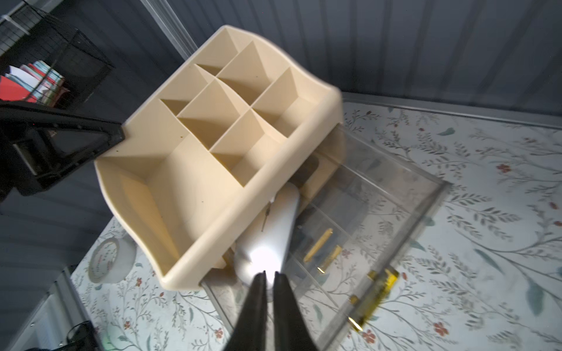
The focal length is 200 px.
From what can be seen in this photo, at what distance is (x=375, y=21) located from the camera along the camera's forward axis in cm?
36.1

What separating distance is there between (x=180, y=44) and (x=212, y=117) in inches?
22.66

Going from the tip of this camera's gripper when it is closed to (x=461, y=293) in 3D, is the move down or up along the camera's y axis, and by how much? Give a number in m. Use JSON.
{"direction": "down", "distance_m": 0.103}

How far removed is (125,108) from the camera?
579mm

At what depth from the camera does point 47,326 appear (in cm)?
51.3

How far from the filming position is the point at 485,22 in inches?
11.51

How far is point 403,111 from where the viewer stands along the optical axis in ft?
1.34

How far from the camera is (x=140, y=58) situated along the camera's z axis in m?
0.57

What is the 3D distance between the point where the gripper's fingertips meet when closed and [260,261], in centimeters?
10.3

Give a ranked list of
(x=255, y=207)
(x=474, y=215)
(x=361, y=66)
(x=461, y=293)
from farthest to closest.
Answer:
1. (x=361, y=66)
2. (x=474, y=215)
3. (x=461, y=293)
4. (x=255, y=207)

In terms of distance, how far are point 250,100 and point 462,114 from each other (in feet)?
1.31

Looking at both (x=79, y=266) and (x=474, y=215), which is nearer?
(x=474, y=215)

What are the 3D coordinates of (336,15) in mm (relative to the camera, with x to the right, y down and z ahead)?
(126, -286, 386)

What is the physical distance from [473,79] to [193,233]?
520 millimetres

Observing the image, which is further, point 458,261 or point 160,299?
point 160,299

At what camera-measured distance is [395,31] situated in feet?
1.17

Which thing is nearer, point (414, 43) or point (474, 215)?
point (474, 215)

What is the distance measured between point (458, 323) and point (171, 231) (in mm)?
373

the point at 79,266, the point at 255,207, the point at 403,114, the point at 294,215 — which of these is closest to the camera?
the point at 255,207

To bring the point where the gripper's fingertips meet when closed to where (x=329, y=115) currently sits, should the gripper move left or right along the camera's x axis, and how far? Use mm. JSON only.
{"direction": "right", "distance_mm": 49}

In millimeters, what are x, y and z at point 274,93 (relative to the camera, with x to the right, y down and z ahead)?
(2, -73, 197)

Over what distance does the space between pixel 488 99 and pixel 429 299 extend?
1.188 ft

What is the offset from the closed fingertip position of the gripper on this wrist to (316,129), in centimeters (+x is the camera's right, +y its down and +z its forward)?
(3.7, -8.5, 7.5)

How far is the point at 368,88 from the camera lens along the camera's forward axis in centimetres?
48.5

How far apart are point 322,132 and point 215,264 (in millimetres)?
149

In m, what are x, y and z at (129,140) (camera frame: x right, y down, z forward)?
(-0.153, -0.031, 0.211)

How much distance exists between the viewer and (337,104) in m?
0.17
